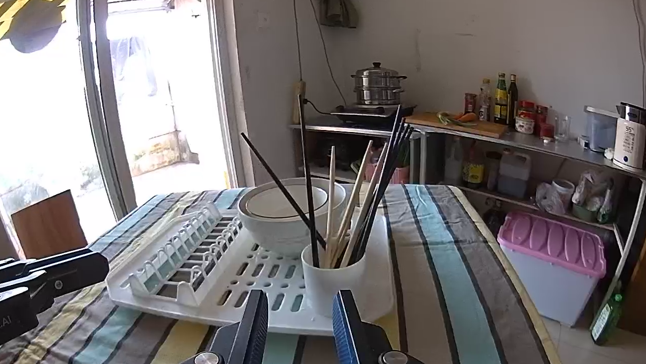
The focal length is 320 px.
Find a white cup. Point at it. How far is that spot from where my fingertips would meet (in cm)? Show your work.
Where the fingertips would meet: at (299, 308), depth ≈ 12.9 cm
White cup: at (324, 283), depth ≈ 30.5 cm
Forward = object depth - fingertip depth = 30.5 - 12.9 = 17.6 cm
Right of the fingertips ≈ 2.5 cm
Down from the fingertips ≈ 2.4 cm
Straight-line distance = √(forward² + right² + down²) = √(17.6² + 2.5² + 2.4²) = 17.9 cm
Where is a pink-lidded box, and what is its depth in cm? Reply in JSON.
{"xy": [558, 260], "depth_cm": 90.3}
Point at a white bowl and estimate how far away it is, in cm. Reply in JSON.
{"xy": [264, 198], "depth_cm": 48.4}
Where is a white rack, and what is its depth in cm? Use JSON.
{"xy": [216, 262], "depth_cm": 41.8}
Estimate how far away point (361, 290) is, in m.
0.318
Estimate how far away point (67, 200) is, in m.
1.003
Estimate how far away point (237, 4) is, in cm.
124.5
